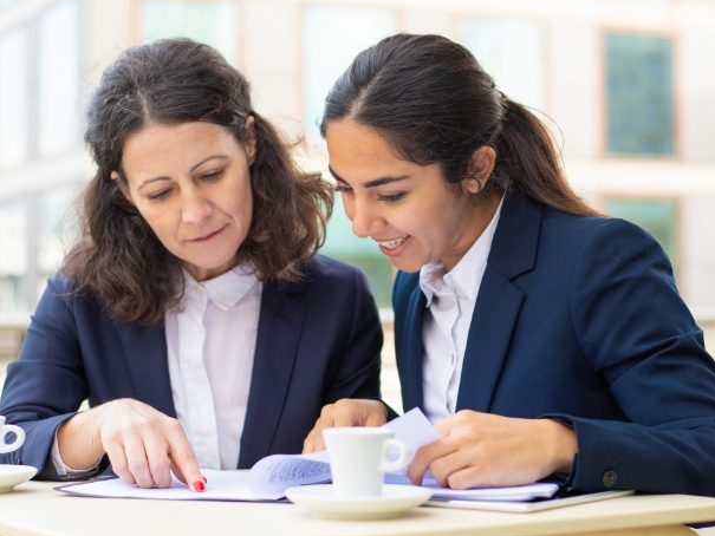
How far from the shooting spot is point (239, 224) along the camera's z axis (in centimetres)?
185

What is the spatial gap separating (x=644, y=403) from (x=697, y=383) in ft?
0.23

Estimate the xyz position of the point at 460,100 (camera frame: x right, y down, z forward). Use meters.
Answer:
(0.16, -0.26, 1.64)

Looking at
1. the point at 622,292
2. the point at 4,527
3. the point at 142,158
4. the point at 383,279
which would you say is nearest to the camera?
the point at 4,527

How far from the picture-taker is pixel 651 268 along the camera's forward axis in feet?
4.89

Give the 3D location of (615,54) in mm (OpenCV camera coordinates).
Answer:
(3401, -2816, 14001)

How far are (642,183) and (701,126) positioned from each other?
1.18m

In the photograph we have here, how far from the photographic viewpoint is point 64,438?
153cm

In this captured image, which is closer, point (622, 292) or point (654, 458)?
point (654, 458)

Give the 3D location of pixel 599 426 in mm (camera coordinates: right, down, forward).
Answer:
(281, 184, 1236)

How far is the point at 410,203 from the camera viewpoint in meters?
1.62

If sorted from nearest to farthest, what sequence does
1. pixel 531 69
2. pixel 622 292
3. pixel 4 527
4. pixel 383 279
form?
pixel 4 527, pixel 622 292, pixel 383 279, pixel 531 69

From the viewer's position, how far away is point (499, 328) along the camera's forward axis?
5.20ft

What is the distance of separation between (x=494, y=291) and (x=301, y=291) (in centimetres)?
46

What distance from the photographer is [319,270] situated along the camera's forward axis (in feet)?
6.60

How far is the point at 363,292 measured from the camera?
2032 mm

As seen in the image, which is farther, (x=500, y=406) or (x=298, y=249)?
(x=298, y=249)

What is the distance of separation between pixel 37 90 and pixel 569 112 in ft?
21.3

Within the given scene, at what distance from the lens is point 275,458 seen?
1.23 meters

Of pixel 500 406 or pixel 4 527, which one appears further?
pixel 500 406

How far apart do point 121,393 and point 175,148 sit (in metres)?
0.45

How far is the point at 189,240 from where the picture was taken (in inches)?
71.1

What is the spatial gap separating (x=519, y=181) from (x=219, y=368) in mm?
642
